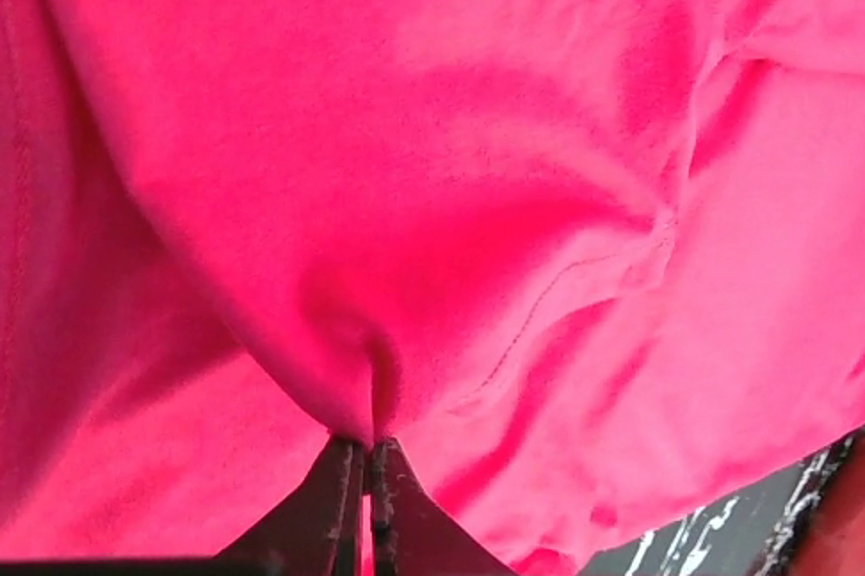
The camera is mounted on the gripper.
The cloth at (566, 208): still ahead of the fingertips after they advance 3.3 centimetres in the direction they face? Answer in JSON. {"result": true}
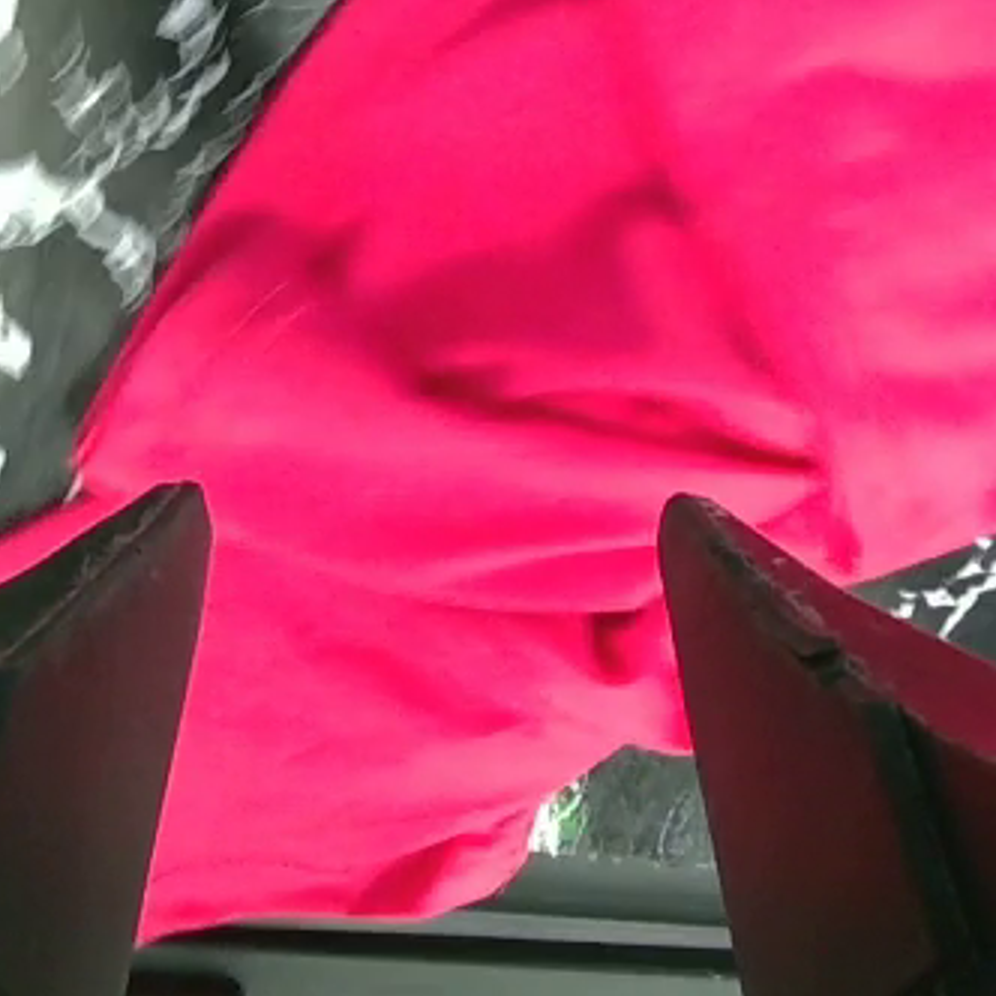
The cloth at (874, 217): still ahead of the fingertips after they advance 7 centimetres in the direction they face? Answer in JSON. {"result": true}
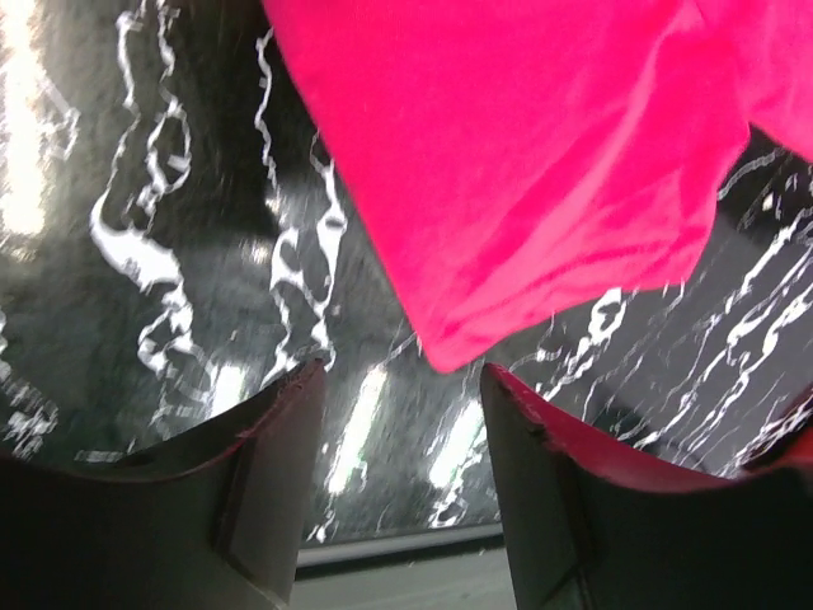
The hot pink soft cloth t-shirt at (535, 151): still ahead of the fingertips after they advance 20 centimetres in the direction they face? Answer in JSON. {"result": false}
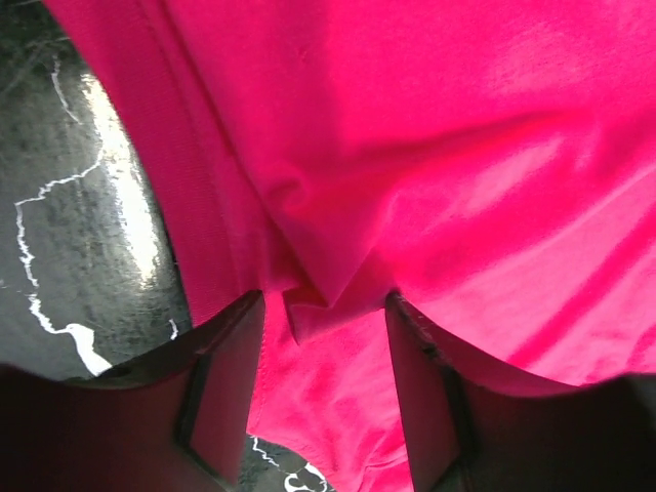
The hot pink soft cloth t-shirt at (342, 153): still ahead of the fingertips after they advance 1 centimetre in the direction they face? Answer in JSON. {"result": true}
